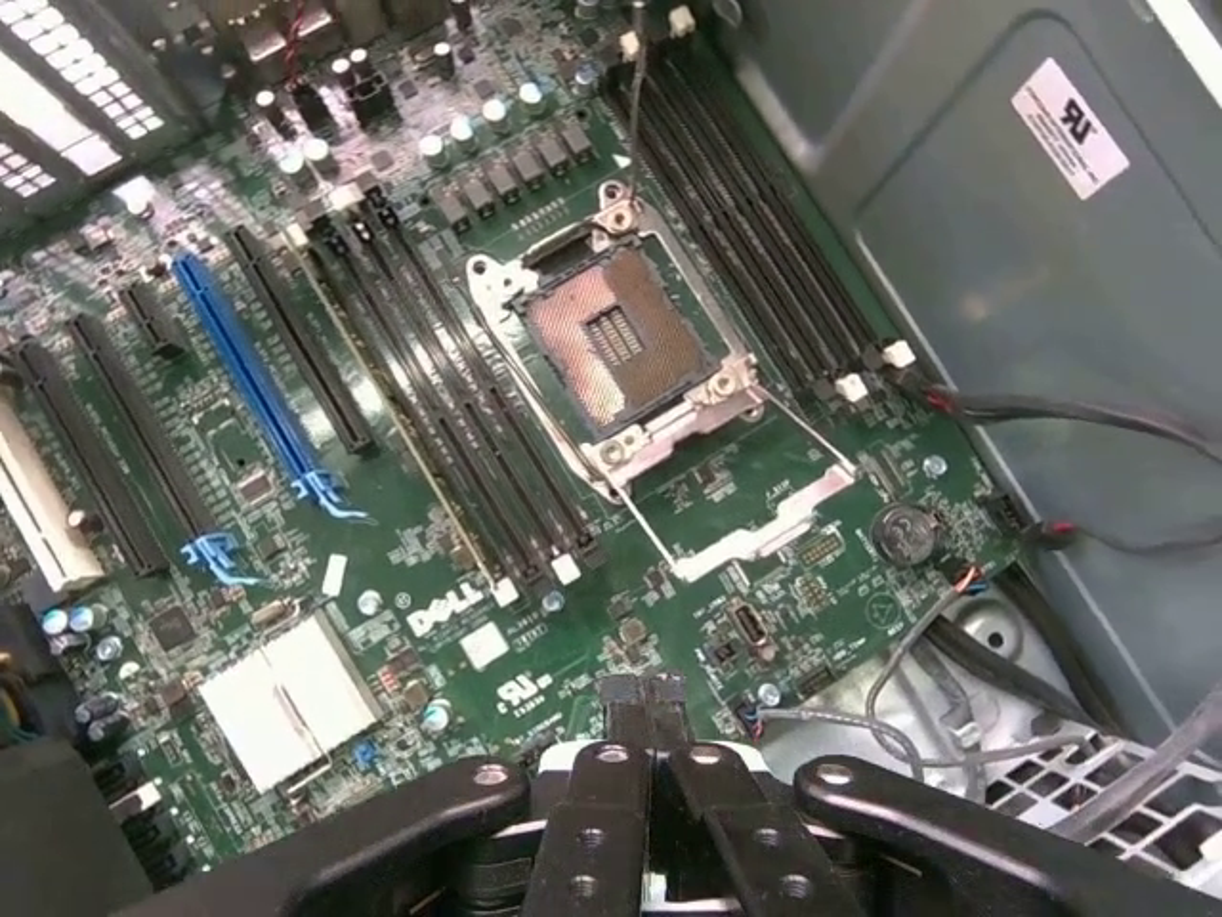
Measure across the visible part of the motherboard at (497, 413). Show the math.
Actual span: about 30.8 cm
Opposite edges: (71, 678), (817, 215)
Span in pixels = sqrt((817 - 71)^2 + (678 - 215)^2) = 878 px
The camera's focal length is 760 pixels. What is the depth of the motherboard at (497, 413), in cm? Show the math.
Distance from the camera = focal length * actual span / span in pixels = 760 * 30.8 / 878 = 26.7 cm
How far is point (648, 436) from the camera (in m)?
0.260
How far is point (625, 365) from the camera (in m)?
0.267
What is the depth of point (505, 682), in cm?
25.7
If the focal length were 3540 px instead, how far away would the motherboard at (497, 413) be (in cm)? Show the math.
Distance from the camera = focal length * actual span / span in pixels = 3540 * 30.8 / 878 = 124.2 cm
